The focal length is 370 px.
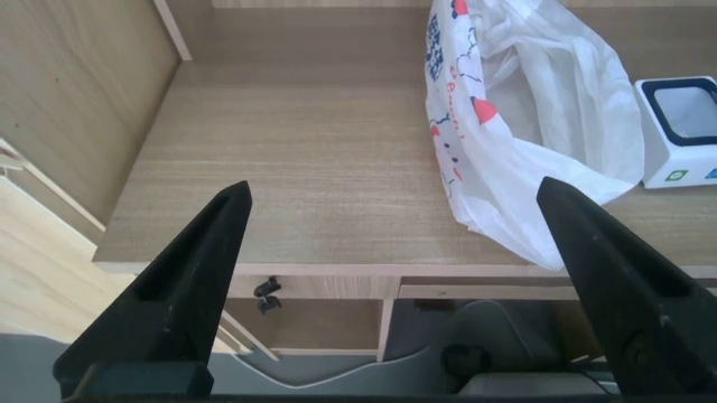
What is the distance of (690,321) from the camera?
73mm

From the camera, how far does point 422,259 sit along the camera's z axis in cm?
34.6

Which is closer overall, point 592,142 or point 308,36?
point 592,142

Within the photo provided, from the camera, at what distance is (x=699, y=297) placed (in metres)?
0.078

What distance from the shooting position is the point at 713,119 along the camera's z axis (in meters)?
0.367

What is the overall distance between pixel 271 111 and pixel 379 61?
168 millimetres

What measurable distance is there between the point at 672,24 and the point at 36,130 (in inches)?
32.54

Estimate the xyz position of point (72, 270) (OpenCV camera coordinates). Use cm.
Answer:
(-35.6, 7.4, 47.2)

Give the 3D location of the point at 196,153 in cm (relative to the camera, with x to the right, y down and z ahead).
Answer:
(-17.8, -6.5, 42.1)

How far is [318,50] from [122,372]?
524 millimetres

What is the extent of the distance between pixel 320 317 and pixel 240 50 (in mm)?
595

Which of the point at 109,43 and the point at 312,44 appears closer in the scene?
the point at 109,43

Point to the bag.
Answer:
(527,123)

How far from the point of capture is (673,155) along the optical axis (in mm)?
349

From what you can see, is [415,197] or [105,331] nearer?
[105,331]

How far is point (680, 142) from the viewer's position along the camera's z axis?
1.155 feet

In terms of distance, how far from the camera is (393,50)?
0.520 metres

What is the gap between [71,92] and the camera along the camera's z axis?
1.159ft
